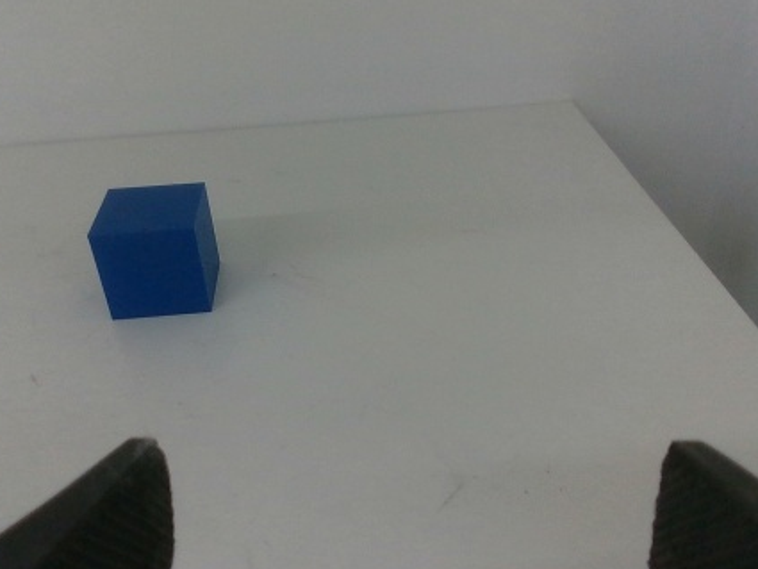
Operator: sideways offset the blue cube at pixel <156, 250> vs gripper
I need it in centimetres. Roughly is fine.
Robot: About 11 cm left, I think.
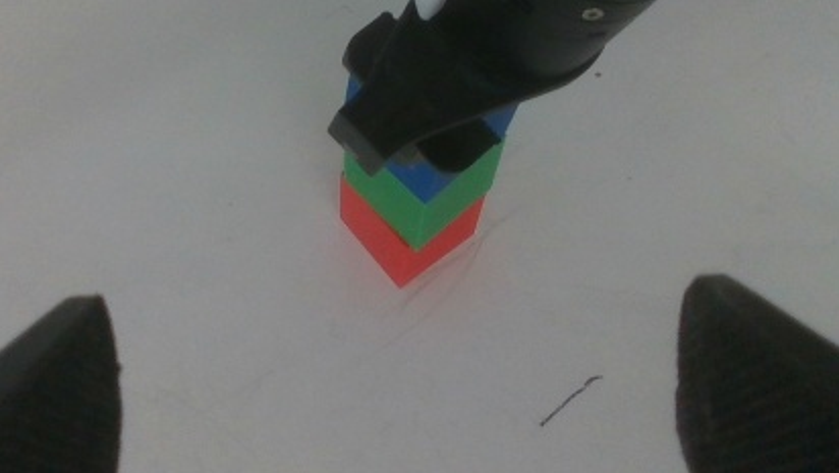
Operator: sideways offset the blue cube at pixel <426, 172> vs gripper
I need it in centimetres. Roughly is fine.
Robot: About 2 cm right, I think.
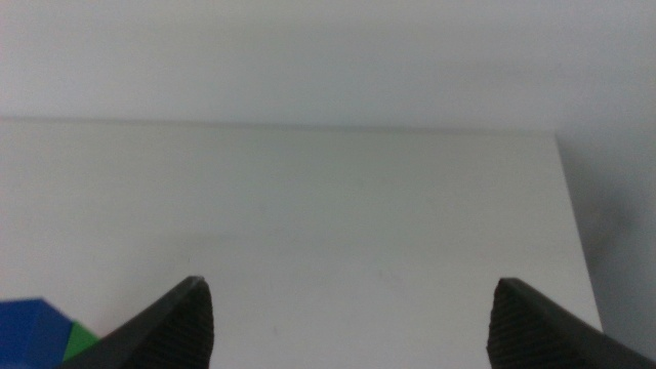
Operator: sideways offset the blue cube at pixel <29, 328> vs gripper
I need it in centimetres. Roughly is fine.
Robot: About 25 cm left, I think.
